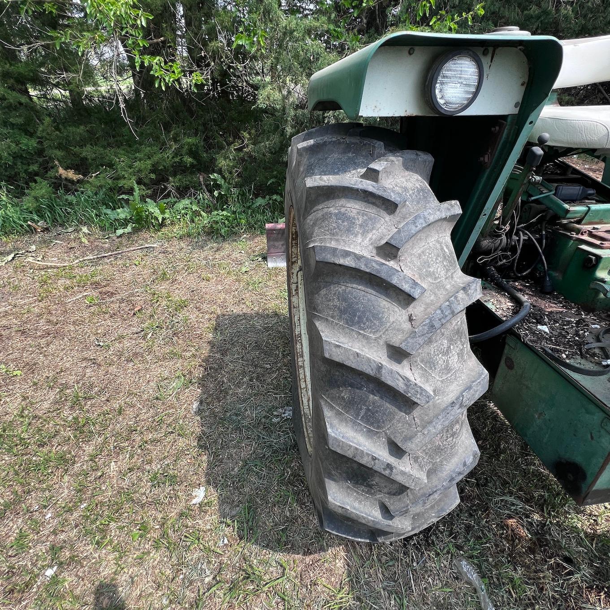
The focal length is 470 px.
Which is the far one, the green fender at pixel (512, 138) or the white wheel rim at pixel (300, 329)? The white wheel rim.
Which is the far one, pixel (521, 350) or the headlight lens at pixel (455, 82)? Pixel (521, 350).
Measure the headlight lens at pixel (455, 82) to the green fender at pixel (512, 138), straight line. Roughly 25.7 centimetres.
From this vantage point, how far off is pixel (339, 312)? Roughly 100.2 centimetres.
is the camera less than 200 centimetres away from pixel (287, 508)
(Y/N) Y.
